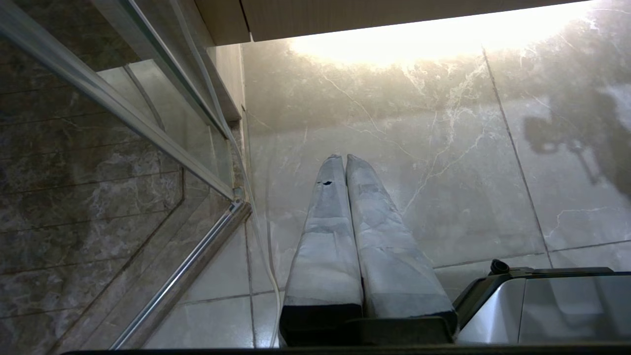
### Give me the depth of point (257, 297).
589 mm.

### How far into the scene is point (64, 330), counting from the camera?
558 mm.

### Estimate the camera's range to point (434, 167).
663 mm.

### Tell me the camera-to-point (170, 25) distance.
386 mm.

